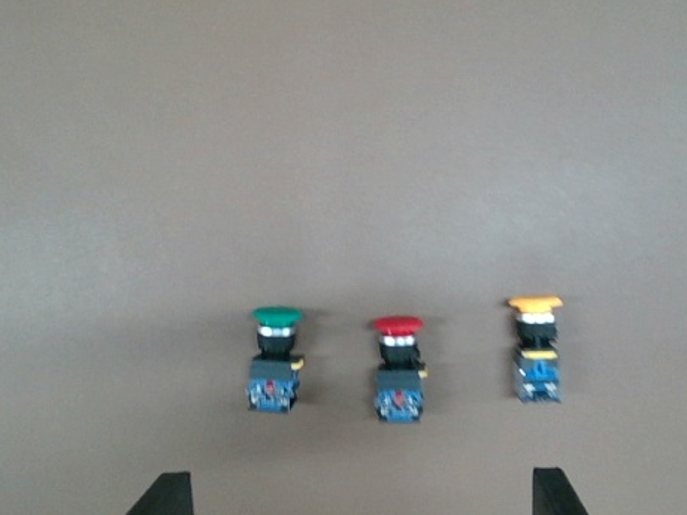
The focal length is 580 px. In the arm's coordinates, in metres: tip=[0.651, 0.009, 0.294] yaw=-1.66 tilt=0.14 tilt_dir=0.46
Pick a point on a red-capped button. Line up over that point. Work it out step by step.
Red-capped button: at (399, 326)
Spot straight below the gripper: (410, 350)
Gap right in the image ≈ -0.009 m
Gap up in the image ≈ 0.018 m
Image right, in the arm's axes = (cos(yaw), sin(yaw)) = (cos(-1.66), sin(-1.66)) = (-0.089, -0.996)
Image up, in the arm's axes = (-sin(yaw), cos(yaw)) = (0.996, -0.089)
Move = gap right × image right + gap up × image up = -0.009 × (-0.089, -0.996) + 0.018 × (0.996, -0.089) = (0.019, 0.007) m
Target = tip + move = (0.651, 0.009) + (0.019, 0.007) = (0.670, 0.016) m
Distance to move = √(0.019² + 0.007²) = 0.02025 m
Lined up to begin with (within 0.02 m)? 0.02025 ≥ 0.02, so no
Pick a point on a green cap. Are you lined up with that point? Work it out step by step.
Green cap: at (280, 318)
Spot straight below the gripper: (410, 350)
Gap right in the image ≈ -0.100 m
Gap up in the image ≈ 0.024 m
Image right, in the arm's axes = (cos(yaw), sin(yaw)) = (cos(-1.66), sin(-1.66)) = (-0.089, -0.996)
Image up, in the arm's axes = (-sin(yaw), cos(yaw)) = (0.996, -0.089)
Move = gap right × image right + gap up × image up = -0.100 × (-0.089, -0.996) + 0.024 × (0.996, -0.089) = (0.033, 0.097) m
Target = tip + move = (0.651, 0.009) + (0.033, 0.097) = (0.684, 0.106) m
Distance to move = √(0.033² + 0.097²) = 0.102 m
Lined up (within 0.02 m)? 0.102 ≥ 0.02, so no
